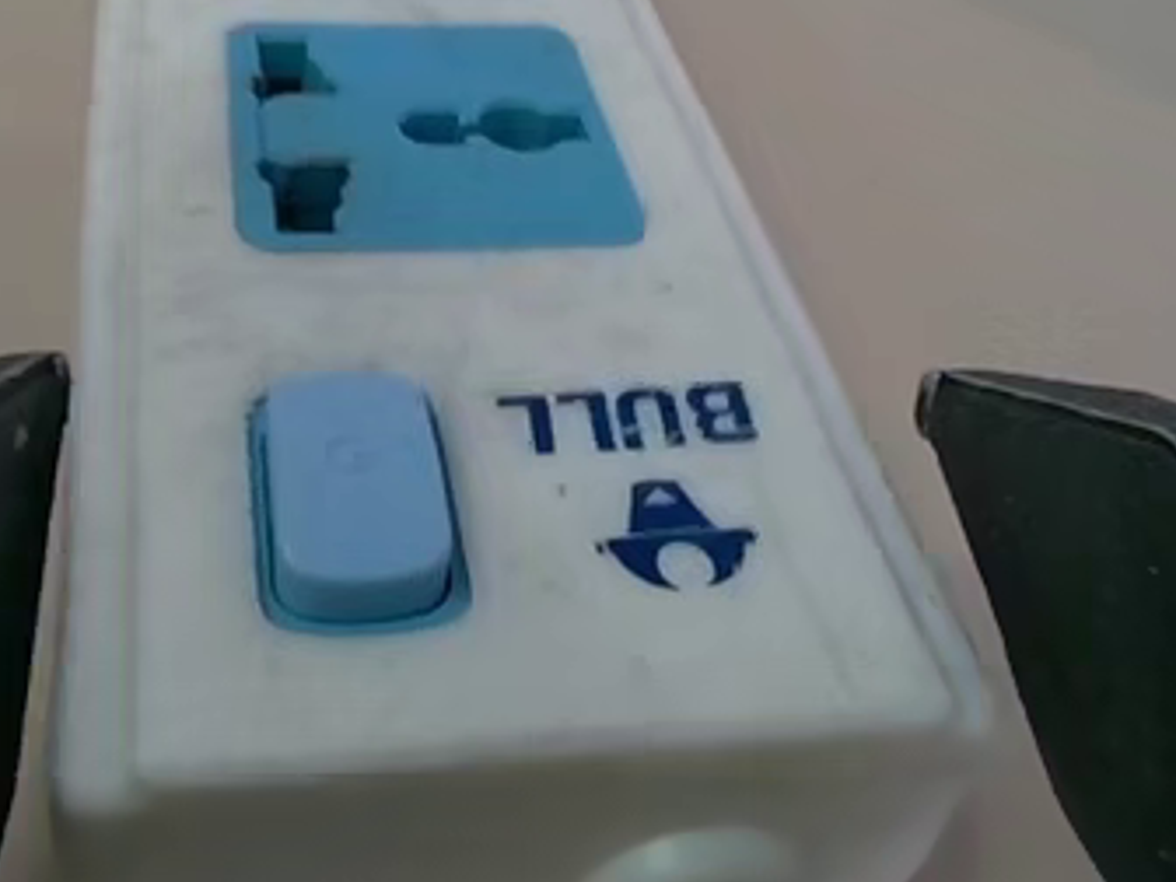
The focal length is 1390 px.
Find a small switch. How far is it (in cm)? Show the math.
Position in the image: (344, 502)
Opposite edges: (253, 508), (448, 494)
Apparent span = √((448 − 253)² + (508 − 494)²) = 196 px
Actual span ≈ 1.3 cm
Distance = focal length × actual span ÷ apparent span = 1390 × 1.3 ÷ 196 = 9.2 cm
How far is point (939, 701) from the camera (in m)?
0.08
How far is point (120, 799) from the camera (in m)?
0.07
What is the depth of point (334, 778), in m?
0.08
